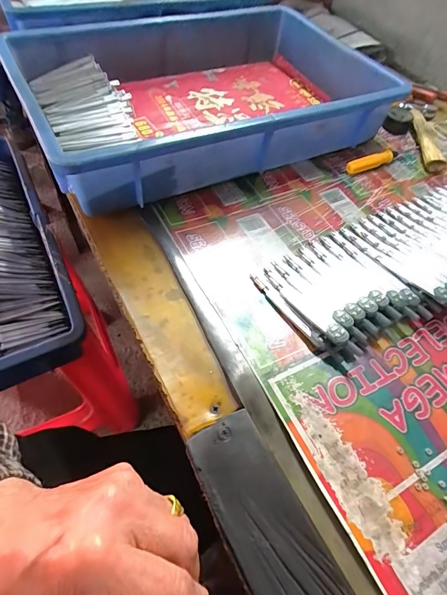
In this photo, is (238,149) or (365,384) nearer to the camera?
(365,384)

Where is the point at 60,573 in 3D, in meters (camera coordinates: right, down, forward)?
(-0.065, 0.111, 0.146)

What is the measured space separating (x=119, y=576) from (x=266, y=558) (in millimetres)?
104

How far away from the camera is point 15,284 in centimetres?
45.9

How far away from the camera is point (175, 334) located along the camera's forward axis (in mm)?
300

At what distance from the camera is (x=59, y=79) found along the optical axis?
1.490 feet

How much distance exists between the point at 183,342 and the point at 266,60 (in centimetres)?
52.2

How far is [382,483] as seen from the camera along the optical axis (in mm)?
247

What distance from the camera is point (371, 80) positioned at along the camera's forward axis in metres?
0.48

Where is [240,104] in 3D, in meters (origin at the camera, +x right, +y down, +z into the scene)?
(0.024, -0.279, 0.512)

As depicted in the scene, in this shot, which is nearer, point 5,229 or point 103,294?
point 5,229

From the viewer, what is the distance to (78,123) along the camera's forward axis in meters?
0.43

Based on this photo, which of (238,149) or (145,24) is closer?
(238,149)

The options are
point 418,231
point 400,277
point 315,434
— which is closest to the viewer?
point 315,434

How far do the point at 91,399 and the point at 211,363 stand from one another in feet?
1.62

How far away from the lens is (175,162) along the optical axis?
0.35m

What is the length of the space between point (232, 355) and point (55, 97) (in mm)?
404

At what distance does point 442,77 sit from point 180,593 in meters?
0.74

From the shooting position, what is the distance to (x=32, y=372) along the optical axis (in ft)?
1.39

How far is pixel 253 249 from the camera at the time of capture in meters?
0.36

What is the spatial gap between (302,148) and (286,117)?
2.58 inches

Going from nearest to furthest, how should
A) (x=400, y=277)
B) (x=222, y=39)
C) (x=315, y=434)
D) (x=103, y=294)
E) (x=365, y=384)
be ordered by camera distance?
(x=315, y=434) → (x=365, y=384) → (x=400, y=277) → (x=222, y=39) → (x=103, y=294)

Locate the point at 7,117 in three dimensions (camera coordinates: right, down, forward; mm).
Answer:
(-873, -730, 1452)
